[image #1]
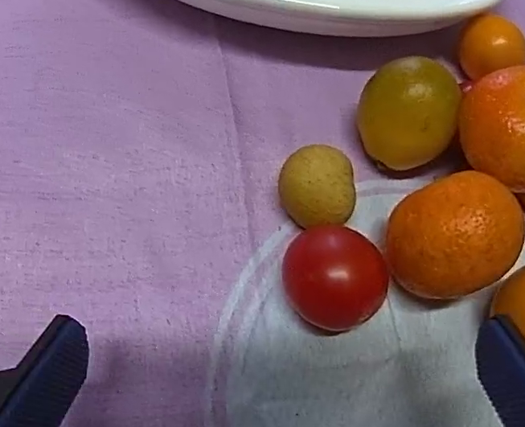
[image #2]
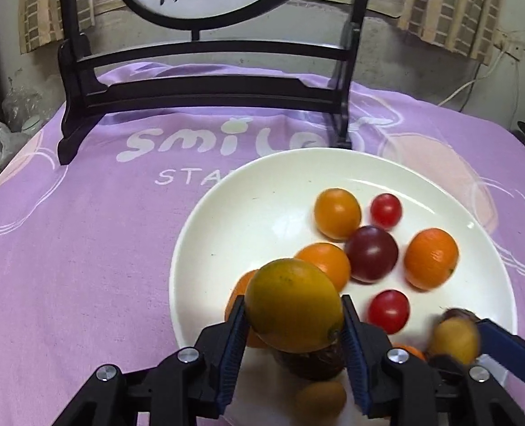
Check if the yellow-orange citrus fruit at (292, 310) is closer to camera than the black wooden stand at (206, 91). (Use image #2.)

Yes

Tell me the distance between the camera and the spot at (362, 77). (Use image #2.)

It's 86.5 cm away.

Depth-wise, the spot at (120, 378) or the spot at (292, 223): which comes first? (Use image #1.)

The spot at (120, 378).

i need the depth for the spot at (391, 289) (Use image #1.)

Roughly 15.7 cm.

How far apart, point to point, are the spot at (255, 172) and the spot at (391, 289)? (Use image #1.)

Estimated: 6.2 cm.

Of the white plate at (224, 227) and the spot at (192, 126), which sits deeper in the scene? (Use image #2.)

I think the spot at (192, 126).

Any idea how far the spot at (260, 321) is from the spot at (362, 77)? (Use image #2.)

Roughly 99.5 cm.

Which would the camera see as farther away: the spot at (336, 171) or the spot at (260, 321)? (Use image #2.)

the spot at (336, 171)

